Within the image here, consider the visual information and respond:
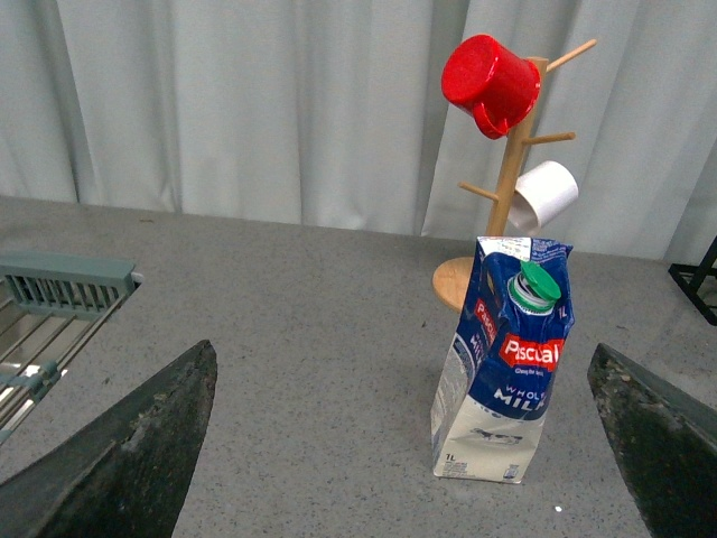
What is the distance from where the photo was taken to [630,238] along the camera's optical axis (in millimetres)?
689

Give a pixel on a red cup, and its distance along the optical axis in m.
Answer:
(490,85), 0.398 m

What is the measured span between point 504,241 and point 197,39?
1.695ft

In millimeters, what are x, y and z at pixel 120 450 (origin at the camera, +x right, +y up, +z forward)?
(-36, -26, 66)

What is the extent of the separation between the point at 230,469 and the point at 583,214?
0.60 m

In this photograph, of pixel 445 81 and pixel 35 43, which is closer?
pixel 445 81

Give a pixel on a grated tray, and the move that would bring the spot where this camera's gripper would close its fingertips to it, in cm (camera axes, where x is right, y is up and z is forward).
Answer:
(56, 304), offset (-42.6, -2.1, 51.0)

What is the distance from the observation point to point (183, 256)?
635 millimetres

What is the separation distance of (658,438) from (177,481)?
88mm

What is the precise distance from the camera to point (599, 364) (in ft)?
0.32

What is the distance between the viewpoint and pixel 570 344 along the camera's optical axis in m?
0.53

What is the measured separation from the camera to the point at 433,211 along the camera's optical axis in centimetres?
69.0

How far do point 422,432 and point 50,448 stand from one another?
0.32m

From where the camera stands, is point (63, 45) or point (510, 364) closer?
point (510, 364)

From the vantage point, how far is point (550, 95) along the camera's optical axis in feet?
1.87

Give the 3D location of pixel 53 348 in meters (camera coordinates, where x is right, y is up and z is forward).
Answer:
(-0.375, -0.089, 0.545)

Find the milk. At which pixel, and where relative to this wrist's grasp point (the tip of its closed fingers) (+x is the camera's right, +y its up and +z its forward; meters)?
(504,371), offset (0.082, -0.042, 0.181)

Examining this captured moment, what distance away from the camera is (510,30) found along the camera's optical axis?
21.65 inches

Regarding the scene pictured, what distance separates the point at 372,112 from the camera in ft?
2.05

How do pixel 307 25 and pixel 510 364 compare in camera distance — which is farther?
pixel 307 25
